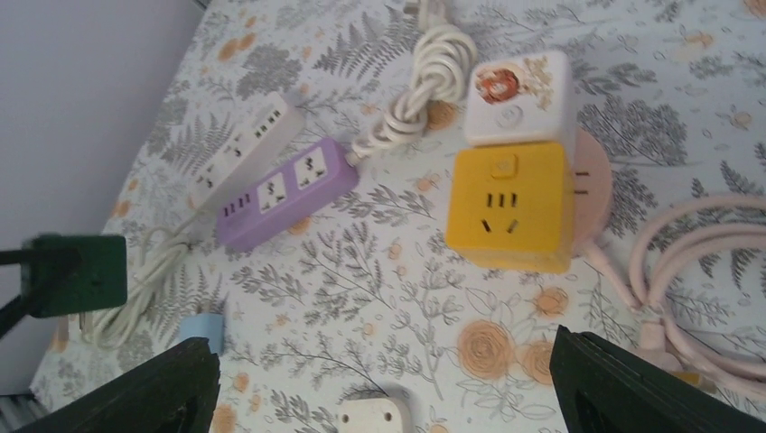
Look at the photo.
> So if I just push forward from here, do I pass within 0.029 meters of the yellow cube socket at (510,206)? (yes/no)
No
> So if I just push forward from here, do I pass within 0.03 meters of the white cube at (518,97)? (yes/no)
No
> The gripper tips — how far from the white power strip at (239,149)? Reply in plain English.
From the end effector fingertips to the white power strip at (239,149) it is 0.392 meters.
> Looking at the image, does the purple power strip at (284,192) sit to the right of the end effector? (yes/no)
No
> How far apart are the fingertips and the dark green cube plug at (74,273)? Reply in plain English.
The gap between the jaw tips and the dark green cube plug at (74,273) is about 0.282 meters.
> What is the projected distance from the fingertips to the purple power strip at (284,192) along the approach direction? Reply in plain English.
Moving straight along its axis, the tool tip reaches the level of the purple power strip at (284,192) after 0.274 meters.
> How far must I push the gripper forward so the fingertips line up with the white cube at (518,97)? Reply in plain English.
Along where the gripper points, the separation between its tips and the white cube at (518,97) is 0.158 meters.
> How far does the arm still need to advance before the fingertips are even with the yellow cube socket at (510,206)? Reply in plain English.
In the gripper's forward direction, the gap from the tips to the yellow cube socket at (510,206) measures 0.115 meters.
